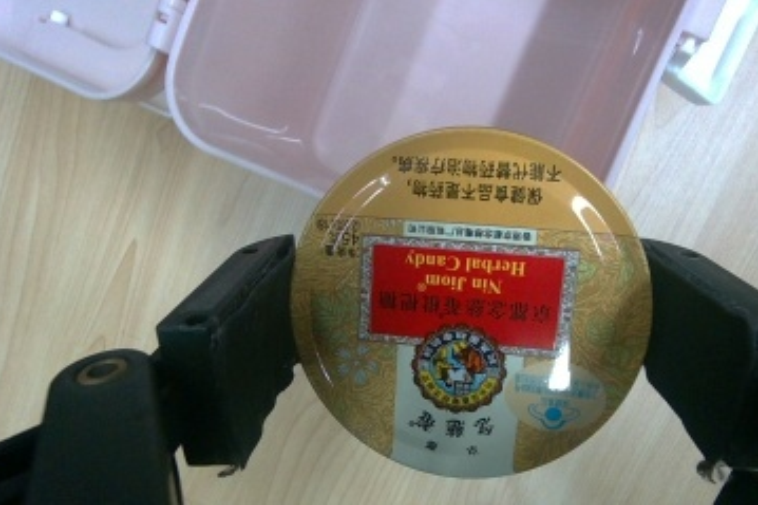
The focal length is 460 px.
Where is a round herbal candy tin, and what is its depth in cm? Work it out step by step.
Position in the image: (471, 277)
Opposite edges: (294, 303), (649, 303)
Size in pixels = 649 − 294 = 355 px
True size ≈ 6.7 cm
Depth = focal length × true size / size in pixels = 460 × 6.7 / 355 = 8.7 cm
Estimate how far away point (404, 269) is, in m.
0.085
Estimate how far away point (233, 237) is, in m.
0.299
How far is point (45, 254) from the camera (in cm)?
31.7
